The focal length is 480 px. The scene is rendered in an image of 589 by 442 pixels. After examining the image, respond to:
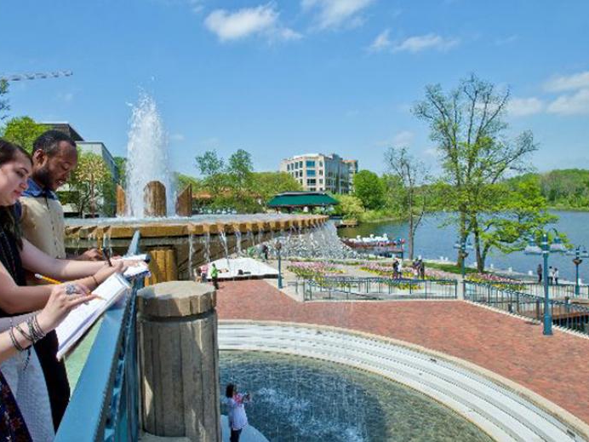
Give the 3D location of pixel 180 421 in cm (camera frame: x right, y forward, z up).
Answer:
(-89, 369, -157)

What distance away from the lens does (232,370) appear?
39.2 ft

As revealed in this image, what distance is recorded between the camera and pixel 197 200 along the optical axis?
64.0 meters

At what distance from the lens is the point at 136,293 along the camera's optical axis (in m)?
3.40

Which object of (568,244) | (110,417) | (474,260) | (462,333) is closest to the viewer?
(110,417)

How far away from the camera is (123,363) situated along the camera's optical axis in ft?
7.19

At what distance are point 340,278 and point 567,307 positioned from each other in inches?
361

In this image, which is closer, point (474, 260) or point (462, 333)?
point (462, 333)

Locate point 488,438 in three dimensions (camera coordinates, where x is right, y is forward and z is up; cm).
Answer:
(341, 867, -385)

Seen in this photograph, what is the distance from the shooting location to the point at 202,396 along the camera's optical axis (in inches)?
146

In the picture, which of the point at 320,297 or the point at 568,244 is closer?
the point at 320,297

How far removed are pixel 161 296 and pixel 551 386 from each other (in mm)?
9857

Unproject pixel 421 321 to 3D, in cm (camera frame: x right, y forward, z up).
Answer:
(415, 1596, -330)

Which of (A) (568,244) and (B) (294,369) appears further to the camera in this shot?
(A) (568,244)

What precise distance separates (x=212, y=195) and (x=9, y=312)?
60.9 m

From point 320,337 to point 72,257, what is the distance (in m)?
11.3

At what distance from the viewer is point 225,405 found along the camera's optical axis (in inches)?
374

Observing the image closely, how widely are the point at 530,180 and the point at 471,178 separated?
3.65m

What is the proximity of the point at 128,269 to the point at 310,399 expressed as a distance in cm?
836

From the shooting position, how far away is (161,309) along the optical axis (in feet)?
11.2

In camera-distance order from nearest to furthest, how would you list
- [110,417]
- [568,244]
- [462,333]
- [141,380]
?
[110,417], [141,380], [462,333], [568,244]

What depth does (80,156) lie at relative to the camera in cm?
4744

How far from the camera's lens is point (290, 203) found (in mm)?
53374
